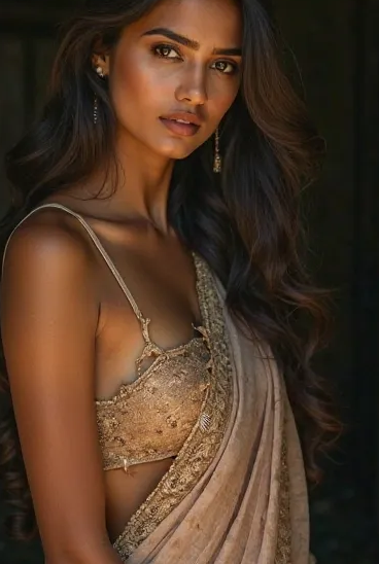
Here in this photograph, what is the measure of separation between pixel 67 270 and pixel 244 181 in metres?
1.30

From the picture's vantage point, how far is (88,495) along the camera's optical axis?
14.5 ft

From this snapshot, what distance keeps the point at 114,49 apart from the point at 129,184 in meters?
0.28

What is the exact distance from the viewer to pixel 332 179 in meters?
14.9

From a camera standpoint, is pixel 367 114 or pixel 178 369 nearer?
pixel 178 369

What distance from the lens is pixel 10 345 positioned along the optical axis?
446 centimetres

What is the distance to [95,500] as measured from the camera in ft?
14.6

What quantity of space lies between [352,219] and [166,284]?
9.85 m

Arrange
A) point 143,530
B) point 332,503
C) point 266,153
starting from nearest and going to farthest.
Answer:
point 143,530 < point 266,153 < point 332,503

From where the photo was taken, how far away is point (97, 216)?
5.02 m

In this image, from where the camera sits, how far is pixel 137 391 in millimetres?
4656

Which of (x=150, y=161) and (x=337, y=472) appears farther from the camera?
(x=337, y=472)

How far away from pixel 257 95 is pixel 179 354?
2.02 ft

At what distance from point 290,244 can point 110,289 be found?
1.13 m

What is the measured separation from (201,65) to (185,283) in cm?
63

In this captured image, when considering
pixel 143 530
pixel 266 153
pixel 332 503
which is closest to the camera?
pixel 143 530

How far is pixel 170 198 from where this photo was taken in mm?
5748

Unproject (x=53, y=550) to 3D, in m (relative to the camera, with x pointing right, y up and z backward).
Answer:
(-0.22, -0.43, -4.47)

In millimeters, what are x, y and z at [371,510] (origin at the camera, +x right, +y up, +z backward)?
(838, -1056, -12783)

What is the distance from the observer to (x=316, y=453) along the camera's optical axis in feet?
19.2

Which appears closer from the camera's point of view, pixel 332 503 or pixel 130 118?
pixel 130 118

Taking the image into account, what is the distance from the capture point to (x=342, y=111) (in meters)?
14.8

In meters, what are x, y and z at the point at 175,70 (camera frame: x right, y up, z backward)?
(-0.02, 0.37, -4.83)
